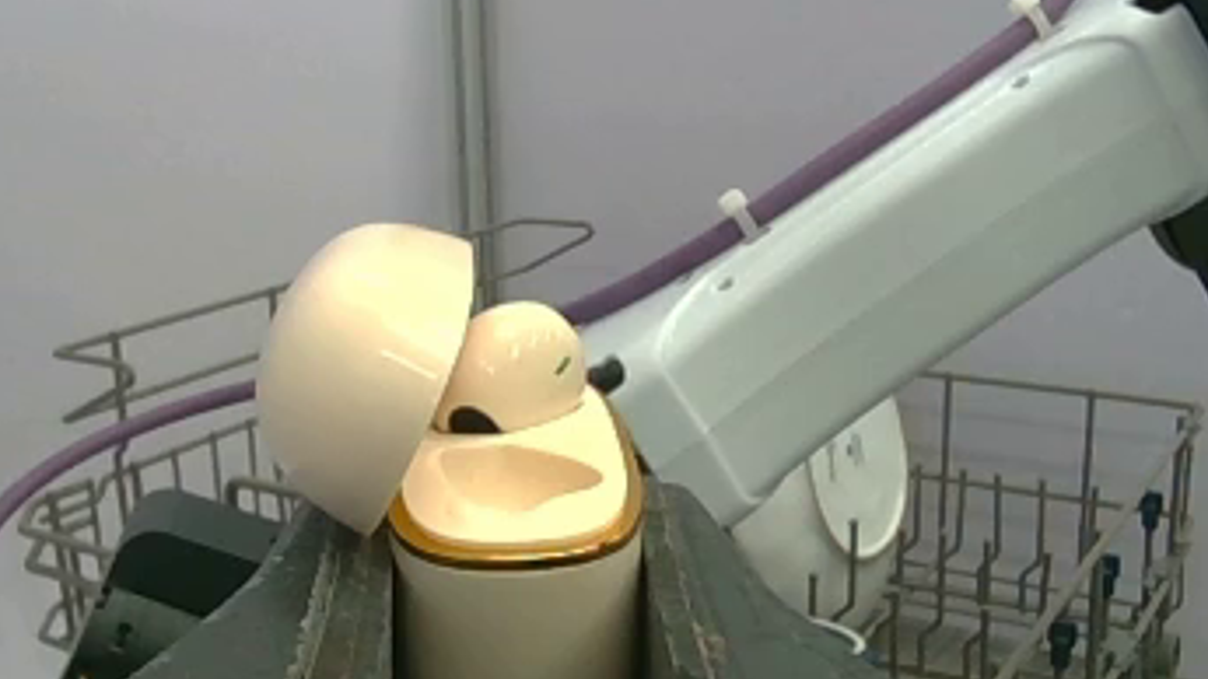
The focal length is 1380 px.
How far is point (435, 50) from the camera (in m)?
1.06
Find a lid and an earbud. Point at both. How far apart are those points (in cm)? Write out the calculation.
Lid: pixel (365, 330), depth ≈ 10.8 cm
Earbud: pixel (523, 372), depth ≈ 12.3 cm
Difference across the image ≈ 1.3 cm
Depth difference = 12.3 - 10.8 = 1.5 cm
Total distance = √(difference across the image² + depth difference²) = √(1.3² + 1.5²) = 2.0 cm
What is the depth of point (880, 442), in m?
0.81
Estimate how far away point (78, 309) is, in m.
0.82
